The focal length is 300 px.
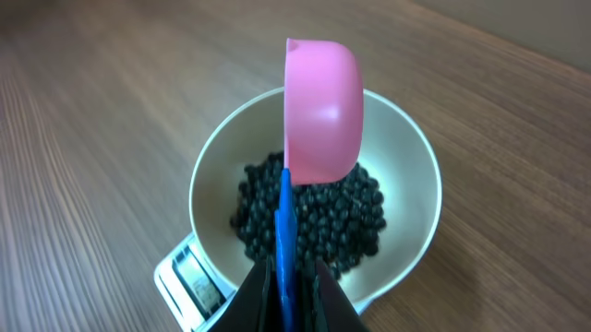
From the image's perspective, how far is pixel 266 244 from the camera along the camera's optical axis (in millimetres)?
229

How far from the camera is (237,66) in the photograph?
417mm

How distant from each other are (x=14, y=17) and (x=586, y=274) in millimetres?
955

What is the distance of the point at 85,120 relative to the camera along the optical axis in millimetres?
418

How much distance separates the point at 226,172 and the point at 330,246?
0.333 ft

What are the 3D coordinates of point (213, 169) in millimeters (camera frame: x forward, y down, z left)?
(234, 3, 61)

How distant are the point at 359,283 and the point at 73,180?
36.4 cm

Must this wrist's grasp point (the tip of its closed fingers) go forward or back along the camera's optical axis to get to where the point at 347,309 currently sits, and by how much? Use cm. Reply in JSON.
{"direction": "back", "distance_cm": 3.1}

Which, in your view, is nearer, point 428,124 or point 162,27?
point 428,124

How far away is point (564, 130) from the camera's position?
0.293 metres

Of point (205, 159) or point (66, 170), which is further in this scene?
point (66, 170)

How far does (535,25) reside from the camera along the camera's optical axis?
35.6 cm

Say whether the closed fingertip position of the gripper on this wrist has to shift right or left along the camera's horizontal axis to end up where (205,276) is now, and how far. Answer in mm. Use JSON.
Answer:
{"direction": "left", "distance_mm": 77}

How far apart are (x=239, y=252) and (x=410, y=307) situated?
0.480 ft

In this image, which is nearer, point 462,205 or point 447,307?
point 447,307

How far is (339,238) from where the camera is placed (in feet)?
0.753

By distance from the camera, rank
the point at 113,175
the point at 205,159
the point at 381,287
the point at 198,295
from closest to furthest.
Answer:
the point at 381,287 → the point at 205,159 → the point at 198,295 → the point at 113,175

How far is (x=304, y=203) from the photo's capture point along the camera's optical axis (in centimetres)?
23.8

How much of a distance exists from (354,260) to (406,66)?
0.256 meters

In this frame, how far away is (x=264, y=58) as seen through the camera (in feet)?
1.365

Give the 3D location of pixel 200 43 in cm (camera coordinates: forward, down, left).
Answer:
(45.7, -18.7, 14.0)

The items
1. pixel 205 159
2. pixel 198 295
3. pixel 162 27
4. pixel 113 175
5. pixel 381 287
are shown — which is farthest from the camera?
pixel 162 27

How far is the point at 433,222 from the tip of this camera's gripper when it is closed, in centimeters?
11.4

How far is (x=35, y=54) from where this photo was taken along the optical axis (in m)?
0.523

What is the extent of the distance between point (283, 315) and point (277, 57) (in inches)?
15.14

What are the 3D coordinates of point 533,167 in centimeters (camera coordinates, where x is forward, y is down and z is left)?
(28.1, 0.2, -22.8)

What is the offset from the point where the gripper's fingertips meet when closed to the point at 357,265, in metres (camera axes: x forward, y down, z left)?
(0.132, 0.041, -0.050)
